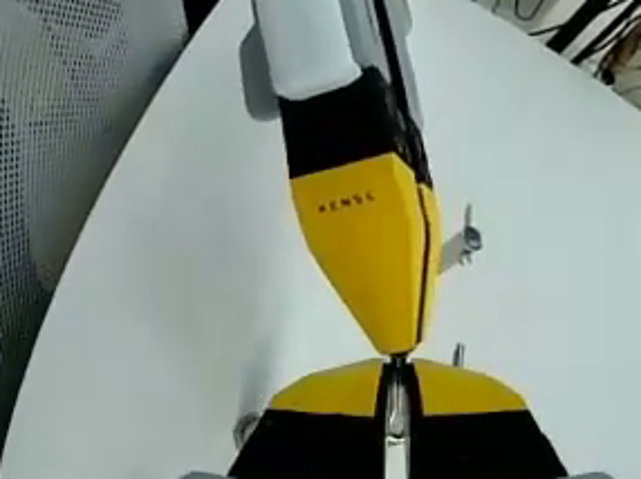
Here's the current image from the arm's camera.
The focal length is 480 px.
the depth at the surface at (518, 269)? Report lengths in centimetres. around 32.8 centimetres
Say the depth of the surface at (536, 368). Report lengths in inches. around 11.7 inches
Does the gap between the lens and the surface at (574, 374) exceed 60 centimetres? nope
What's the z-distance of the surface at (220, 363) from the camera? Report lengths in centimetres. around 23.0 centimetres
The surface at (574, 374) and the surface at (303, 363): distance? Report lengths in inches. around 8.1 inches
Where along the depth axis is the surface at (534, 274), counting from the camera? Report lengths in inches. around 13.1 inches
